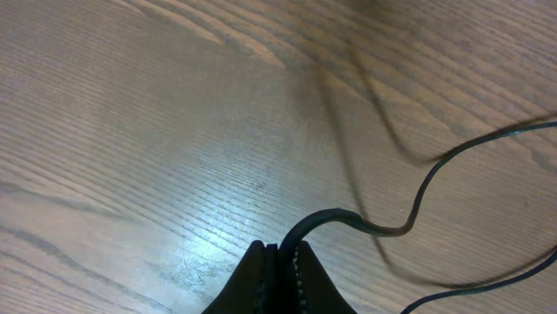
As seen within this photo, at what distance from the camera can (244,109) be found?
0.257 m

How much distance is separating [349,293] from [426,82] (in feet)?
0.687

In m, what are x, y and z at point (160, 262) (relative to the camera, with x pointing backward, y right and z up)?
(-0.269, -0.115, -0.100)

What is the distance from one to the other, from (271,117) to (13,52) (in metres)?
0.242

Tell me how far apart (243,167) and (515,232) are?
0.264 meters

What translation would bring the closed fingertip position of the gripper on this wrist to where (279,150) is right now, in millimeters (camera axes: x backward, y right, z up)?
(-165, 0, 40)

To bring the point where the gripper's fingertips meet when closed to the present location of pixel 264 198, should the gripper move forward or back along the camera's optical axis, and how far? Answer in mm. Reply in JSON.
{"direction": "forward", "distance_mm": 168}

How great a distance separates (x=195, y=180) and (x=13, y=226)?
18.2 cm

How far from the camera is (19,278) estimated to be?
0.272 meters

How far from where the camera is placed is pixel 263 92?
0.256 metres

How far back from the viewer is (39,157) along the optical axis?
0.262 m

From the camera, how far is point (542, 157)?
25.8cm

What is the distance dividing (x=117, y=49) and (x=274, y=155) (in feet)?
0.565

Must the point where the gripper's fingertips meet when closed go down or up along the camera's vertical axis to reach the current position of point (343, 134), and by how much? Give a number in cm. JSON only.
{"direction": "up", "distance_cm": 5.4}

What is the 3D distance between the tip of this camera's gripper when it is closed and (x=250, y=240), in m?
0.179

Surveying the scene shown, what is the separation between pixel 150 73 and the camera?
0.255m

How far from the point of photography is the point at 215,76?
0.255 meters

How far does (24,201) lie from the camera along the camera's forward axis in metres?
0.266

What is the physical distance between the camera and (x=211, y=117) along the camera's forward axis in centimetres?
25.8

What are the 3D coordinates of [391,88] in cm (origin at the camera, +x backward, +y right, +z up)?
(-25.5, 10.0, 6.2)

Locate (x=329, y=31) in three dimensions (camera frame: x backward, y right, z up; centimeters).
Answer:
(-25.1, 4.3, 11.2)

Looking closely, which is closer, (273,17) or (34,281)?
(273,17)

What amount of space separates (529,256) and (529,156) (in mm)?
96
